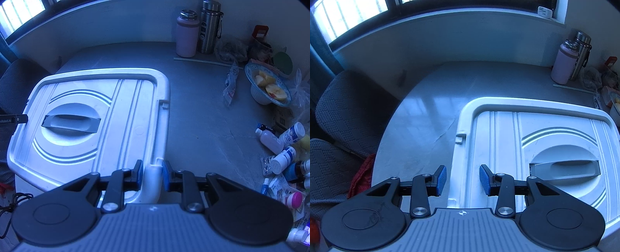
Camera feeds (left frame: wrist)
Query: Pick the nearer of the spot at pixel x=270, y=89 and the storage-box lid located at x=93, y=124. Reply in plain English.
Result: That would be the storage-box lid located at x=93, y=124.
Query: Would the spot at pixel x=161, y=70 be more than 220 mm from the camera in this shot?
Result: yes
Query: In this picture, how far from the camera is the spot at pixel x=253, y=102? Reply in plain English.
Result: Maybe 398 mm.
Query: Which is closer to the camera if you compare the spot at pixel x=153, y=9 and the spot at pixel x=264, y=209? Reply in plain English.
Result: Going with the spot at pixel x=264, y=209.
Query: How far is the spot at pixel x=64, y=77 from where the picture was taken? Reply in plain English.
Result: 208 mm.
